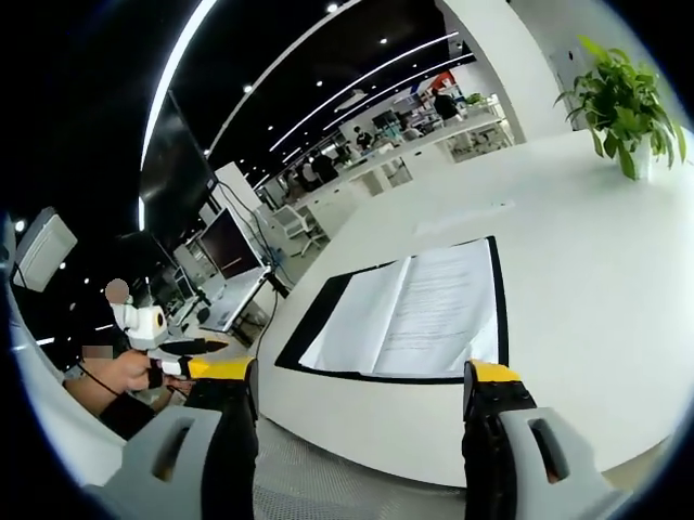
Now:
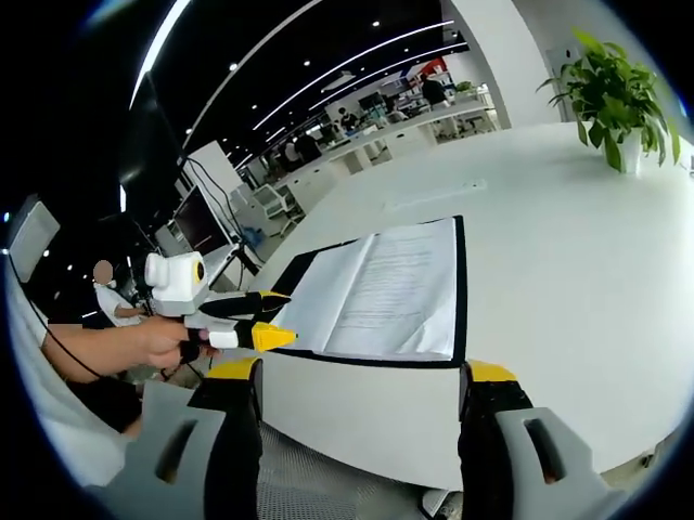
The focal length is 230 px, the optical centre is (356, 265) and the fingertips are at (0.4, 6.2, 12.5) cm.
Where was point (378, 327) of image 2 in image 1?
[426, 348]
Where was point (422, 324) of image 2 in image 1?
[468, 343]
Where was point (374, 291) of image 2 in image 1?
[418, 314]
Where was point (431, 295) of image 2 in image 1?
[474, 315]
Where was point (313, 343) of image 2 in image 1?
[361, 365]
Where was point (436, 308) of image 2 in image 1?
[480, 327]
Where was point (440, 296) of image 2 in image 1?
[483, 315]
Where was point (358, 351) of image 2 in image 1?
[408, 371]
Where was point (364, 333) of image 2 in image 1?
[413, 353]
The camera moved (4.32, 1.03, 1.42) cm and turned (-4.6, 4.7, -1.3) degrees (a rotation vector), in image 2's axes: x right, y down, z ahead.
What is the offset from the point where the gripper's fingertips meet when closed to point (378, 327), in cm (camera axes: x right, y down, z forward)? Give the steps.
In image 1: (426, 348)
Lens distortion: too large to triangulate
Depth by eye: about 30.9 cm
Right of the camera: about 3.1 cm
Down from the camera: about 8.7 cm
From the fingertips = (right, down, depth) - fingertips = (3.1, 8.7, 30.9) - (0.4, 6.2, 12.5) = (2.7, 2.5, 18.4) cm
Between the fingers? no
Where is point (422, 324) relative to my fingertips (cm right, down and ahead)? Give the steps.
In image 1: (468, 343)
Lens distortion: too large to triangulate
Depth by eye: about 27.5 cm
Right of the camera: about 8.3 cm
Down from the camera: about 7.5 cm
From the fingertips = (right, down, depth) - fingertips = (8.3, 7.5, 27.5) - (0.4, 6.2, 12.5) = (7.9, 1.3, 15.0) cm
Between the fingers? no
